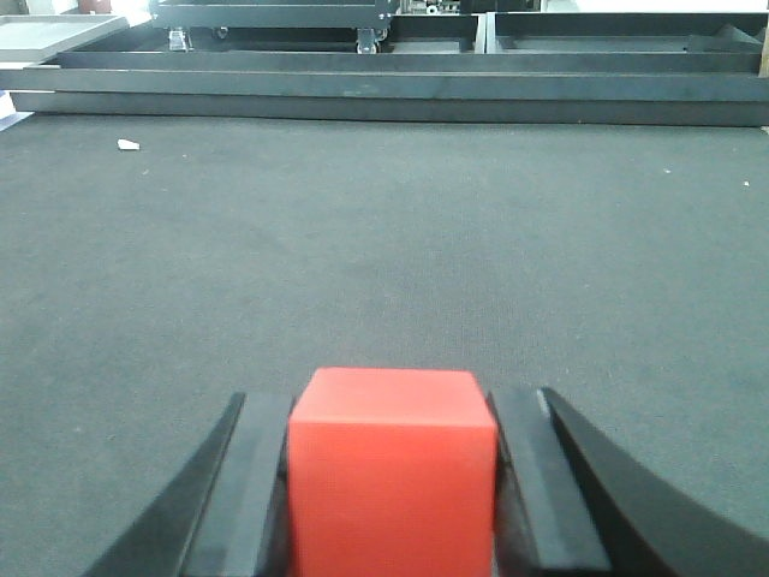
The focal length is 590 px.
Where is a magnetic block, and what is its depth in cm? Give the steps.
Location: (393, 445)
Opposite edges: (288, 472), (494, 472)
Size in pixels = 494 − 288 = 206 px
True size ≈ 3.3 cm
Depth = focal length × true size / size in pixels = 590 × 3.3 / 206 = 9.5 cm
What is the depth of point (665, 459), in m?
0.42
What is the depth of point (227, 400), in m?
0.48
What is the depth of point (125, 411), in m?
0.47
